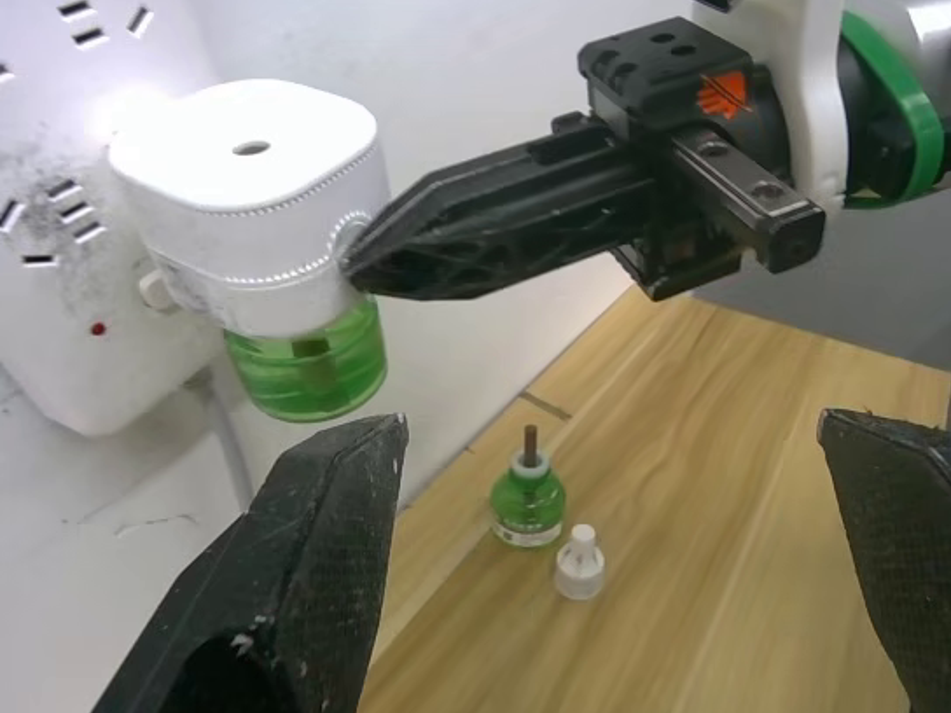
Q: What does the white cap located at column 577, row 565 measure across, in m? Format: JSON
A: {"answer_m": 0.025}
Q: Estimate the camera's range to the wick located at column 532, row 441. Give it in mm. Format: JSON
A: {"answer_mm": 377}
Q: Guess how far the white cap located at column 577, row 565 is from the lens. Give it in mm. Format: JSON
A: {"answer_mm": 370}
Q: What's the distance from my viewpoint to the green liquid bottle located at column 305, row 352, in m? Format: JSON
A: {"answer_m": 0.177}
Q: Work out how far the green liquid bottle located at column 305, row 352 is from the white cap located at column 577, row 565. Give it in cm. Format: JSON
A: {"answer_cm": 23.3}
